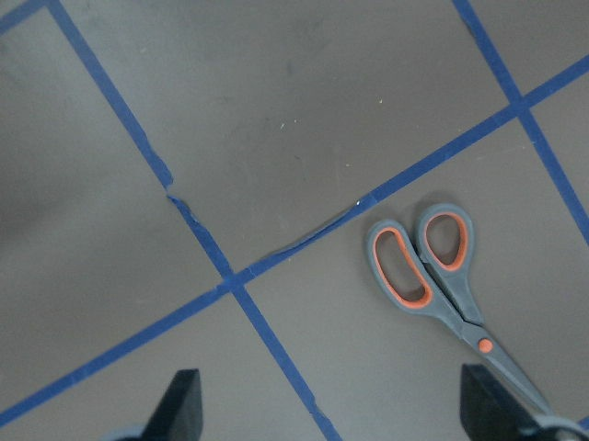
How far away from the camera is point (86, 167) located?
29.9 centimetres

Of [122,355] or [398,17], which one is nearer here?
[398,17]

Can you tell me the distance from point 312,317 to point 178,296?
0.098 m

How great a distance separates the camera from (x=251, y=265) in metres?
0.307

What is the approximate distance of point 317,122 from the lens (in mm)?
297

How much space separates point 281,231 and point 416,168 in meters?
0.105

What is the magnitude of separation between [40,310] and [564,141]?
1.290 ft

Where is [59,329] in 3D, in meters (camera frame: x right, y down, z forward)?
(-0.172, 0.078, 0.311)

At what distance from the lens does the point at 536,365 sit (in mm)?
315

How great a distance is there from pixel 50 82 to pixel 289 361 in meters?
0.259

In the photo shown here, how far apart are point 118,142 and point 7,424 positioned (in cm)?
22.8

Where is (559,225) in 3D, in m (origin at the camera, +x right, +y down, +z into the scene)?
(0.188, 0.002, 0.305)

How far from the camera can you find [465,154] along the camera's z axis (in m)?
0.299

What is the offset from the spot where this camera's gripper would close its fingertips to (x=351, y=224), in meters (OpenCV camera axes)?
(0.027, -0.056, 0.144)

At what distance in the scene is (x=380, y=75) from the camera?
0.963ft

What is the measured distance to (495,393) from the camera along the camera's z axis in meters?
0.123

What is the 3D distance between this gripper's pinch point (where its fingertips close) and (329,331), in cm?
15.4

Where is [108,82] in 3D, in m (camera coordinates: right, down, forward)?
(-0.129, -0.097, 0.294)

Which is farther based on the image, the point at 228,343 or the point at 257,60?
the point at 228,343

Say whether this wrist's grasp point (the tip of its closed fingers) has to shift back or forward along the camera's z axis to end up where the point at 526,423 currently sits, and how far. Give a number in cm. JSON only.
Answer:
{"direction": "back", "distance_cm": 5.0}

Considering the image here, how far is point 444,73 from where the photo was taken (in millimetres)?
294

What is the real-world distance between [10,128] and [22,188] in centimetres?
4.3

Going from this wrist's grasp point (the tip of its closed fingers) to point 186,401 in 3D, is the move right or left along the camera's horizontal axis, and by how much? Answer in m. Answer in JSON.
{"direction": "left", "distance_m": 0.044}

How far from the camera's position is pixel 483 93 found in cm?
29.5
